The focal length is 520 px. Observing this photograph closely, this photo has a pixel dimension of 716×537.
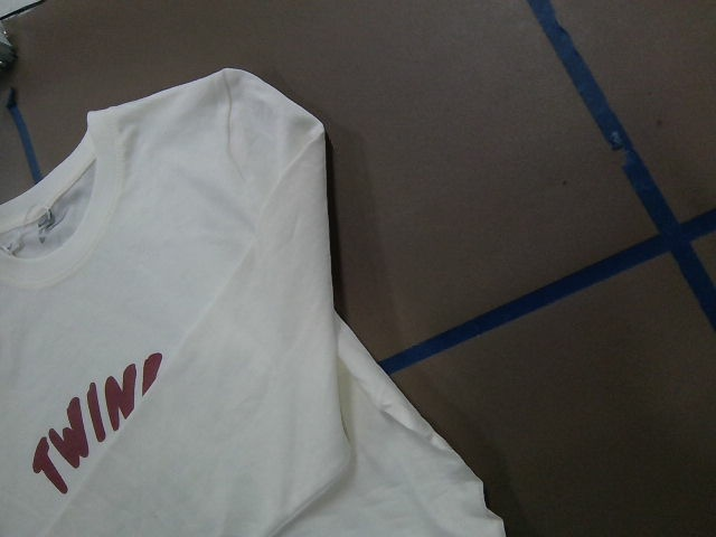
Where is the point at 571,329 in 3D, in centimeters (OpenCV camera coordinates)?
(11.6, 3.4, 28.4)

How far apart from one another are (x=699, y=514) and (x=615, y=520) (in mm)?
40

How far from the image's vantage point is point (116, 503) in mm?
398

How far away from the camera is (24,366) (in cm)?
44.3

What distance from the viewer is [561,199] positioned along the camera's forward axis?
28.8cm

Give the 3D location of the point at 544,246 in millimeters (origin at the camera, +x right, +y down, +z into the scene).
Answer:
(104, -11, 290)

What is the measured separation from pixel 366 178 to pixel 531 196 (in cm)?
10.2

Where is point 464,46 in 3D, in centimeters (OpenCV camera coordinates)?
(6.3, -13.2, 31.0)

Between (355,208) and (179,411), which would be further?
(179,411)

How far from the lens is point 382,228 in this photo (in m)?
0.326

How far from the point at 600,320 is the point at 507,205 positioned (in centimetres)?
8.1

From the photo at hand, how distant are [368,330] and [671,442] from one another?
17.4 centimetres

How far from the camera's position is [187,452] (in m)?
0.373

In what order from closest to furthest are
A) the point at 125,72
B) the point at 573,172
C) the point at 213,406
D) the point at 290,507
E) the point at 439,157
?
the point at 573,172, the point at 439,157, the point at 290,507, the point at 213,406, the point at 125,72

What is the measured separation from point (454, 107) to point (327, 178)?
3.61 inches

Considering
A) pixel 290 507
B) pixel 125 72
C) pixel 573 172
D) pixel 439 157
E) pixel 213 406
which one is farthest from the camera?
pixel 125 72

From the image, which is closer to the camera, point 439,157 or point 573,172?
point 573,172

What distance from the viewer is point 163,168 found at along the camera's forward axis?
391 millimetres

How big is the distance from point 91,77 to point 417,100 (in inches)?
11.07

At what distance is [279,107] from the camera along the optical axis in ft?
1.142

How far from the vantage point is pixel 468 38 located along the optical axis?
12.19 inches

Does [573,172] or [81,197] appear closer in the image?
[573,172]

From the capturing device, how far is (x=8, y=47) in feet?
1.460
